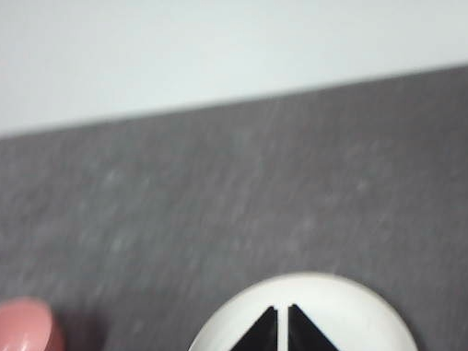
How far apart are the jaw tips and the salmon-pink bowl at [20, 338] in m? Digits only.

0.412

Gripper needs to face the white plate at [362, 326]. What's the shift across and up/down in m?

right by 0.072, down by 0.151

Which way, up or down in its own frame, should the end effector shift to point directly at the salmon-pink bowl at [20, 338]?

down

